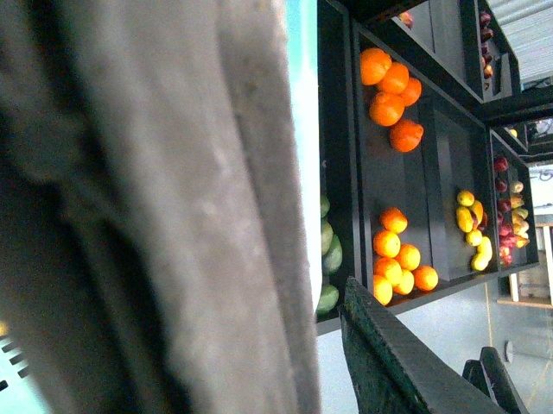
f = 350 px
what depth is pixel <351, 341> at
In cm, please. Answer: Around 8.6 centimetres.
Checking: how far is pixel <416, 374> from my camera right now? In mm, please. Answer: I'd estimate 61 millimetres.
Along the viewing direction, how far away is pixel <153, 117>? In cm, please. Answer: It's 7.6 centimetres away.
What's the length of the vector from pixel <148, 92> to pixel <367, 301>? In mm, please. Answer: The distance is about 70 millimetres.
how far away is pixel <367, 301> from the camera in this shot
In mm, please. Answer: 84 millimetres.
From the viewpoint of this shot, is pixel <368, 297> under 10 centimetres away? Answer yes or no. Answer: yes
